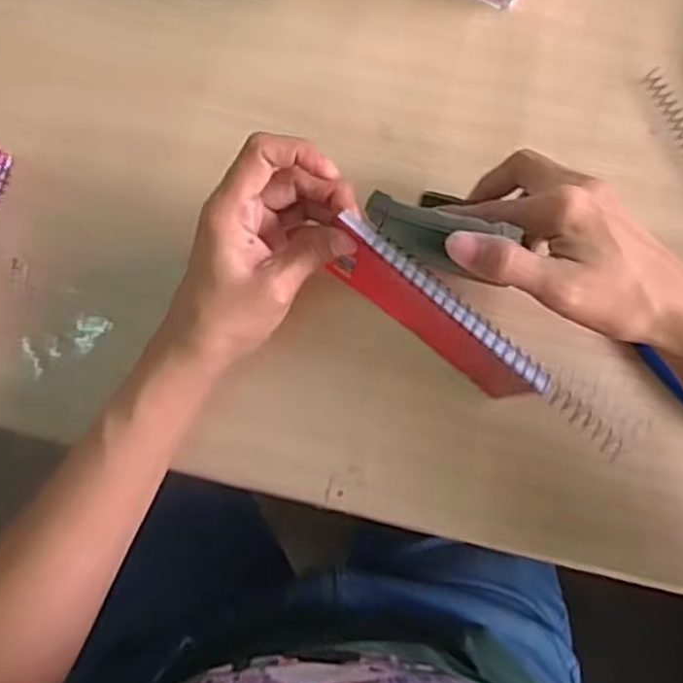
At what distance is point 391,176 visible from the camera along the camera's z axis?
46.4cm

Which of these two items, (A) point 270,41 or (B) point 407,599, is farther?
(B) point 407,599

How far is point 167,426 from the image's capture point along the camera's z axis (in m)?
0.392

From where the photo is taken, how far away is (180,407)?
39.1cm

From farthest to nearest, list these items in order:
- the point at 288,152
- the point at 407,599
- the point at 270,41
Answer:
the point at 407,599, the point at 270,41, the point at 288,152

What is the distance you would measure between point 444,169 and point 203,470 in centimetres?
22.7

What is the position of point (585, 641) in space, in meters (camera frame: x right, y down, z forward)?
(0.443, 0.515, 1.456)

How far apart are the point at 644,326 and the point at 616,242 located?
0.131ft

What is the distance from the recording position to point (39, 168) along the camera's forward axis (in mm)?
450

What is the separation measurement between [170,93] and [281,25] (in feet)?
0.275

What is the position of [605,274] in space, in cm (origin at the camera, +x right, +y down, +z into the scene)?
(11.9, -3.3, 33.2)

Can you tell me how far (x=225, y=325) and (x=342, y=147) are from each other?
155 millimetres

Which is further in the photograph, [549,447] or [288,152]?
[549,447]

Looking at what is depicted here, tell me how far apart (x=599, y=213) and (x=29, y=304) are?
1.077ft

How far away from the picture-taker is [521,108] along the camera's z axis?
0.457 m

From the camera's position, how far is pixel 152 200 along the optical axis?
0.459 m

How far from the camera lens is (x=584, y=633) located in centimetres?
145.2

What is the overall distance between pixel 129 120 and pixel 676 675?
1294 mm

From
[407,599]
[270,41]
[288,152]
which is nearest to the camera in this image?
[288,152]

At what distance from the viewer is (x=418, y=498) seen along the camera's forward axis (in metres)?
0.446

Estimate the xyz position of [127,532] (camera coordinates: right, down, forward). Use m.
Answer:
(-0.108, 0.091, 0.411)

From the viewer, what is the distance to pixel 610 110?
1.489ft
